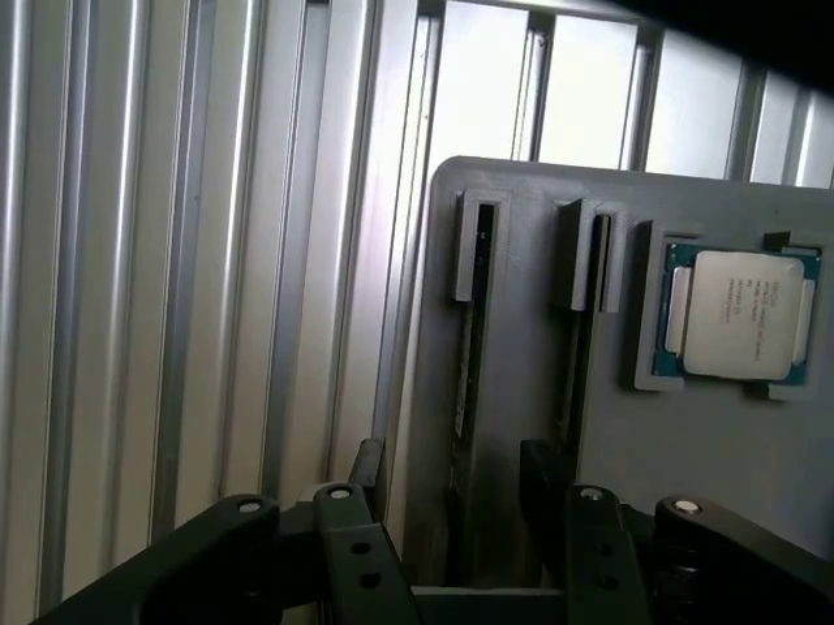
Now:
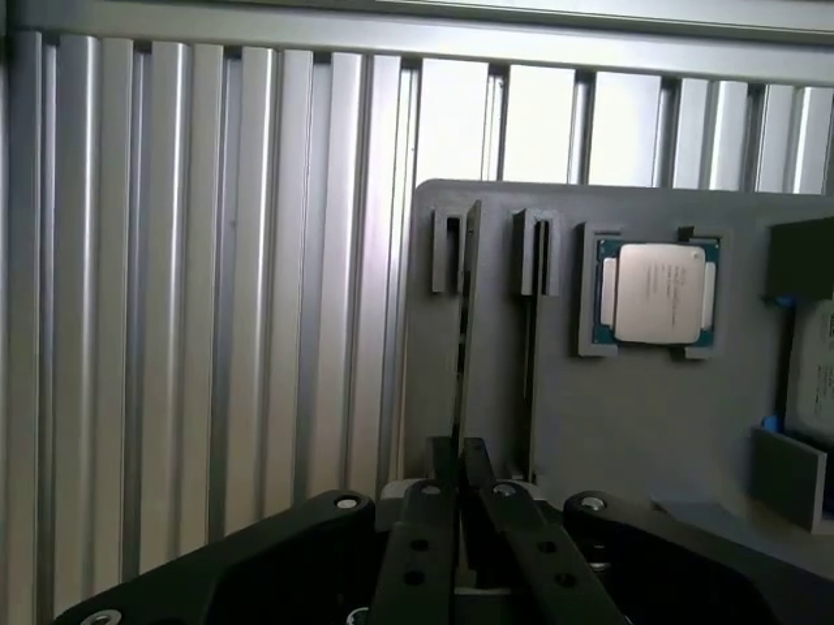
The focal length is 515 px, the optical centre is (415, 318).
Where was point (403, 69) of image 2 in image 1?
[420, 16]
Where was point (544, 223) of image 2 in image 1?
[606, 218]
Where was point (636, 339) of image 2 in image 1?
[709, 371]
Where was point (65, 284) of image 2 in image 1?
out of view
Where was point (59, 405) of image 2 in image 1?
out of view
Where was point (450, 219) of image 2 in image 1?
[483, 207]
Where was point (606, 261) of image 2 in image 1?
[677, 270]
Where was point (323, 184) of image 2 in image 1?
[316, 155]
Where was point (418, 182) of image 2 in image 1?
[438, 159]
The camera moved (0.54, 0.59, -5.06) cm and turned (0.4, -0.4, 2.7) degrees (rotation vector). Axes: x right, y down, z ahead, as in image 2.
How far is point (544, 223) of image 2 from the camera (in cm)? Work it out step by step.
In image 1: (606, 218)
Lens distortion: small
Corrected for the turn = (606, 218) rotated by (-0.4, 0.4, -2.7) degrees = (605, 212)
Disparity in x = 605 - 544 = 61 px
Pixels from centre = 605 - 415 = 190 px
Depth = (focal length · move right - pixels from centre · move ahead) / disparity = (515 · 0.54 - 190 · (-5.06)) / 61 = (278.1 - (-961.4)) / 61 = 1239.5 / 61 = 20.3 cm
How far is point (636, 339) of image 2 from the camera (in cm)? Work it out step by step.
In image 1: (709, 371)
Lens distortion: small
Corrected for the turn = (709, 371) rotated by (-0.4, 0.4, -2.7) degrees = (716, 361)
Disparity in x = 716 - 636 = 80 px
Pixels from centre = 716 - 415 = 301 px
Depth = (focal length · move right - pixels from centre · move ahead) / disparity = (515 · 0.54 - 301 · (-5.06)) / 80 = (278.1 - (-1523.06)) / 80 = 1801.16 / 80 = 22.5 cm
